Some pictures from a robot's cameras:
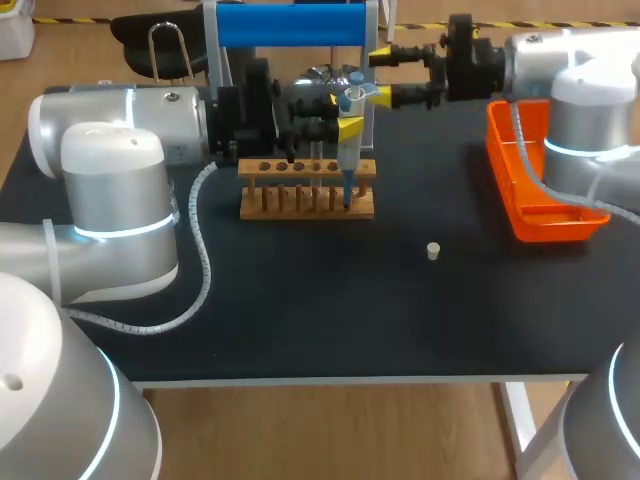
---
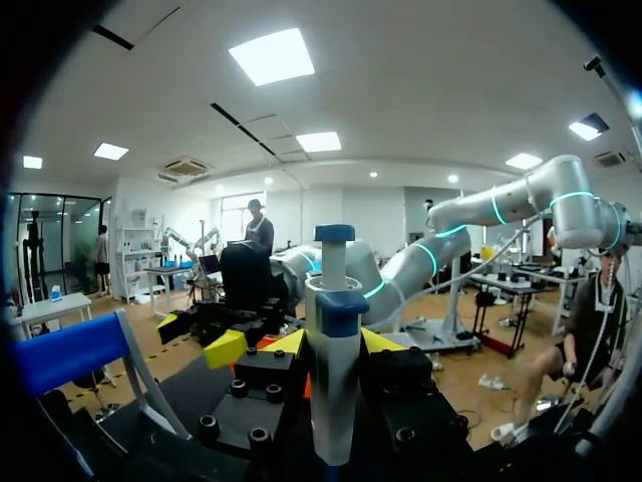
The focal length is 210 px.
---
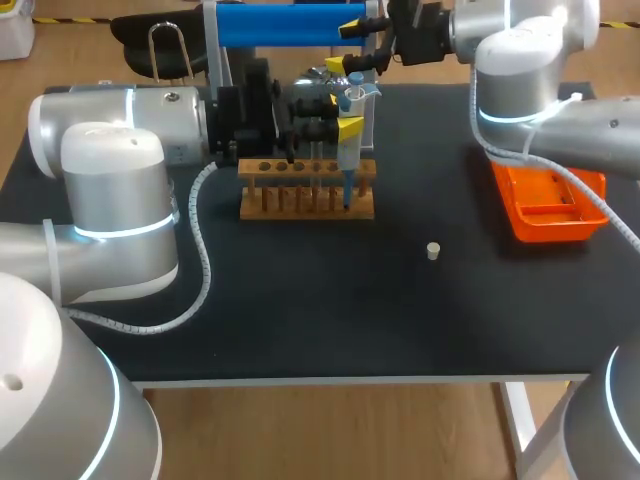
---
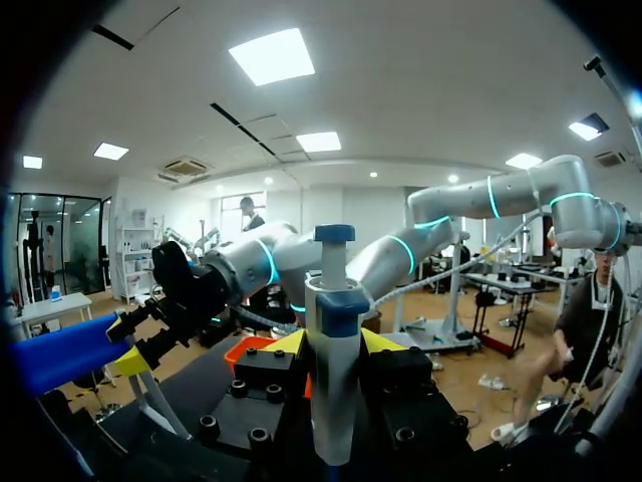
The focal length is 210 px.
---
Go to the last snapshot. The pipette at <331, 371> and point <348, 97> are 8.1 ft apart.
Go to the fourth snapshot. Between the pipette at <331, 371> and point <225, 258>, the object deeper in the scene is point <225, 258>.
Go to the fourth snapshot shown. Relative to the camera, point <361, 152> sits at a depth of 11.1 ft.
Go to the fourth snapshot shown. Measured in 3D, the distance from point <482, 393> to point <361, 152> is 12.2 ft.
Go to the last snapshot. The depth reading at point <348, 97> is 6.0 ft.
